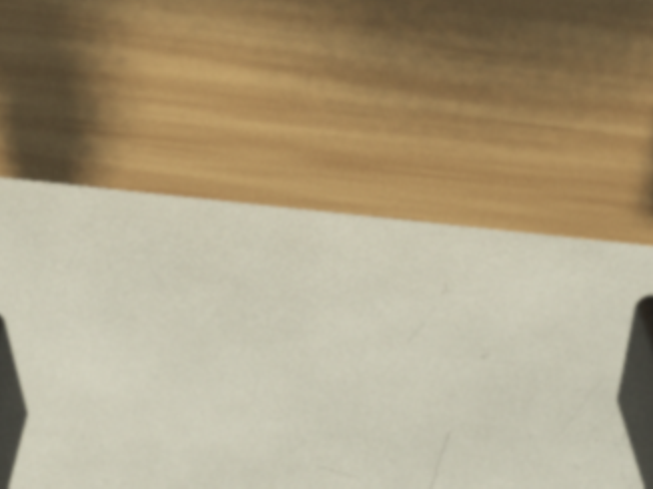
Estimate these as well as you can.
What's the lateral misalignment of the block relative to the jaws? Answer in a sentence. The arm's lateral step to align the jaws with the block is 0.3 centimeters right.
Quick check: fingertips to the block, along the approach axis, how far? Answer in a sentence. To be level with the block, the gripper must still advance 1.7 centimeters.
